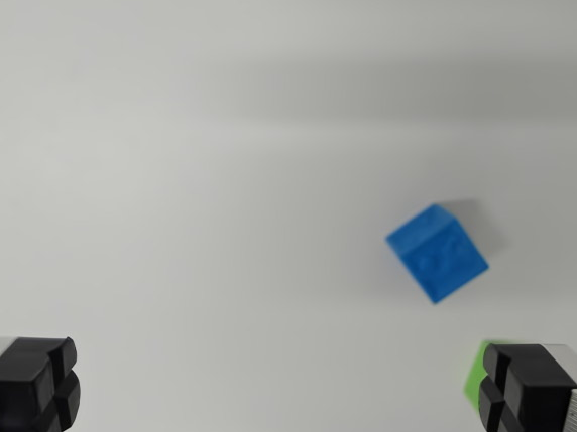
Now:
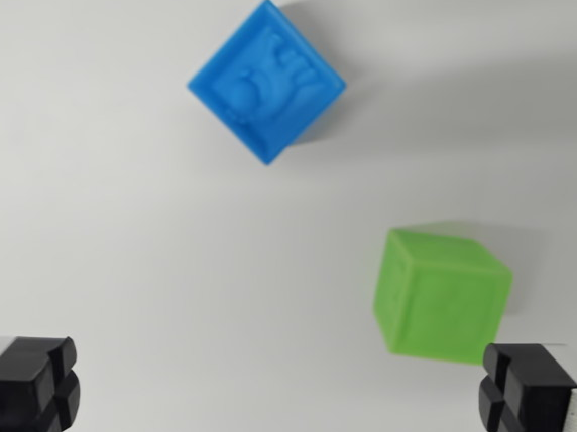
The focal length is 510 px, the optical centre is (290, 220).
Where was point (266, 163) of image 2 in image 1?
[434, 304]
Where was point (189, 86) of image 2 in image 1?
[400, 256]
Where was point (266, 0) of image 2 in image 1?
[455, 218]
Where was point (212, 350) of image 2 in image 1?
[355, 403]
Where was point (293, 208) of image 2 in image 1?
[425, 320]
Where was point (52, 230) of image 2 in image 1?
[271, 314]
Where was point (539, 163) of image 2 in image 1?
out of view
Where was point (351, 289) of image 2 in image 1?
[453, 374]
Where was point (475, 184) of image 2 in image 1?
[541, 319]
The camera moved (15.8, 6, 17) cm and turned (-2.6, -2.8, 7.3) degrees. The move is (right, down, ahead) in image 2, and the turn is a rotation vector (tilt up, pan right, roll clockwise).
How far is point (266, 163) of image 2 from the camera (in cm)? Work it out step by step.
In image 1: (434, 304)
Lens distortion: small
Corrected for the turn = (434, 304) rotated by (2.6, 2.8, -7.3) degrees = (469, 261)
Shift in x = 469 - 266 = 203 px
Pixels from centre = 469 - 290 = 179 px
Depth = (focal length * move right - pixels from centre * move ahead) / shift = (510 * 15.8 - 179 * 17) / 203 = (8058 - 3043) / 203 = 5015 / 203 = 24.7 cm
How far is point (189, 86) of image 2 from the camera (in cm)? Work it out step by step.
In image 1: (400, 256)
Lens distortion: small
Corrected for the turn = (400, 256) rotated by (2.6, 2.8, -7.3) degrees = (428, 217)
Shift in x = 428 - 189 = 239 px
Pixels from centre = 428 - 290 = 138 px
Depth = (focal length * move right - pixels from centre * move ahead) / shift = (510 * 15.8 - 138 * 17) / 239 = (8058 - 2346) / 239 = 5712 / 239 = 23.9 cm
